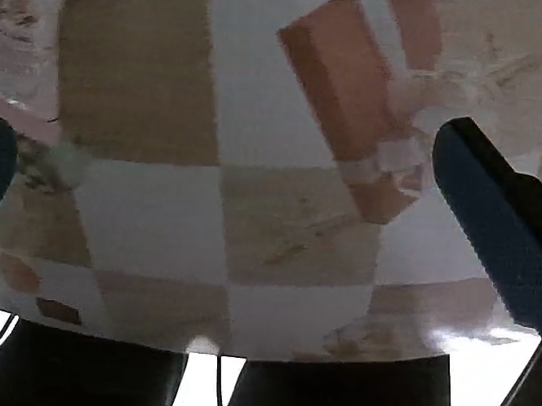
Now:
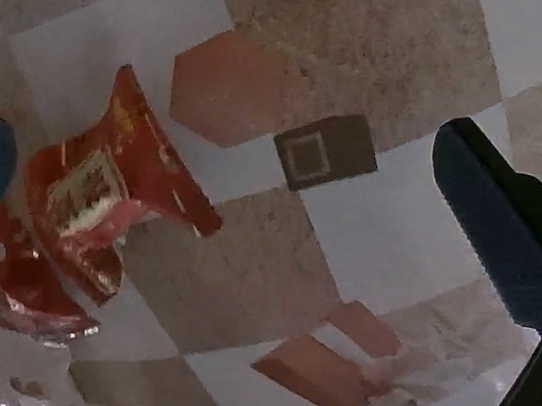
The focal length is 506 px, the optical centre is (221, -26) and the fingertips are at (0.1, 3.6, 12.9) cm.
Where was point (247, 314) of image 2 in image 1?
out of view
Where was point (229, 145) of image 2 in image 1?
out of view
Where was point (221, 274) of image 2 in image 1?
out of view
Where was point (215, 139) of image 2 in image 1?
out of view
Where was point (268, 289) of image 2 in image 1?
out of view
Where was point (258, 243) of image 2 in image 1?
out of view
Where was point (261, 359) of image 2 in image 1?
[293, 23]
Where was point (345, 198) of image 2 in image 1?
out of view
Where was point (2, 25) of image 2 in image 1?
out of view
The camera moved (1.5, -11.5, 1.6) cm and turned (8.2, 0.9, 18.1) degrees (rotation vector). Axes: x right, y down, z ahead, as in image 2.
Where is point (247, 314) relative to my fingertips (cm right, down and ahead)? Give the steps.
Same point in image 1: out of view, so can't triangulate
Depth ≈ 14.9 cm
Right of the camera ≈ 0.9 cm
Down from the camera ≈ 12.0 cm
From the fingertips = (right, down, depth) - fingertips = (0.9, 12.0, 14.9) - (0.1, 3.6, 12.9) = (0.8, 8.4, 2.0) cm
Between the fingers? no
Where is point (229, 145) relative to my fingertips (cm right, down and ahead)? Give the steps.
Same point in image 1: out of view, so can't triangulate
Depth ≈ 14.0 cm
Right of the camera ≈ 0.2 cm
Down from the camera ≈ 4.9 cm
From the fingertips = (right, down, depth) - fingertips = (0.2, 4.9, 14.0) - (0.1, 3.6, 12.9) = (0.1, 1.3, 1.1) cm
Between the fingers? maybe
